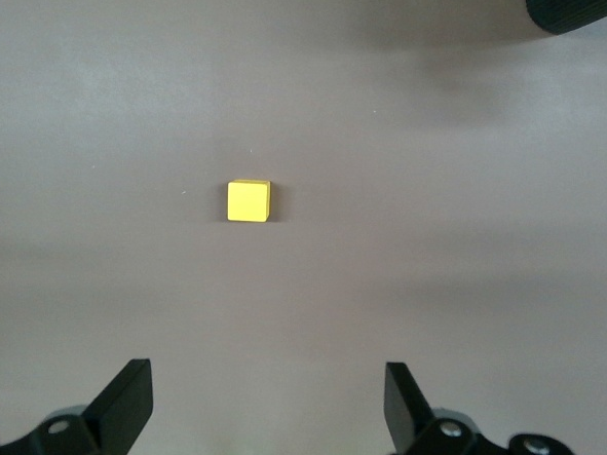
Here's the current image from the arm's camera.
Along the camera's viewing axis, the surface at (43, 403) is 633 mm out.
A string stretched from the surface at (439, 332) to the surface at (466, 142) would measure 281 mm.
The distance from the camera to the surface at (437, 92) is 528 mm.
The distance between the lens and the surface at (275, 73) is 525 mm.
The estimated depth of the surface at (75, 311) from the camera is 599 mm.
Between the surface at (186, 417) and the surface at (466, 142), the object deeper in the scene is the surface at (186, 417).
Measured from the camera, the surface at (439, 332) is 599 mm away.
As the crow flies, the surface at (186, 417) to the surface at (275, 73) is 545 mm.
